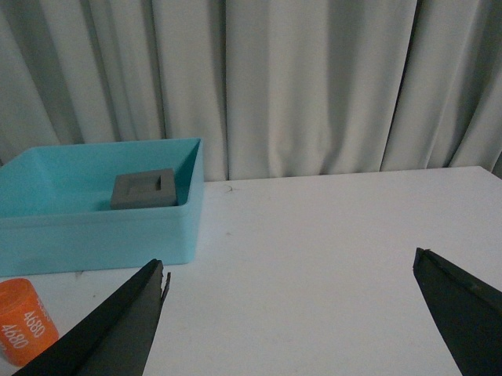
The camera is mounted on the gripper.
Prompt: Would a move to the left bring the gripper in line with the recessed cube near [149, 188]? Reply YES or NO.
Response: YES

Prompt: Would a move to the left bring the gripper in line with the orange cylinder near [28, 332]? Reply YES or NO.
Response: YES

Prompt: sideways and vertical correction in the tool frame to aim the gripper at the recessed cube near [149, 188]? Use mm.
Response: left 162 millimetres and down 160 millimetres

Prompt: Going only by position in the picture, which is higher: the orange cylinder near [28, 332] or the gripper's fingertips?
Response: the gripper's fingertips

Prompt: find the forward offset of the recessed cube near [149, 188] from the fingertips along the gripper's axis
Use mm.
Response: around 332 millimetres

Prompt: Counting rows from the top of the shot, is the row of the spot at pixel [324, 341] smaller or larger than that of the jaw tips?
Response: larger

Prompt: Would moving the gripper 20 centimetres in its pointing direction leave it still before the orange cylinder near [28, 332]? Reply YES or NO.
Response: NO

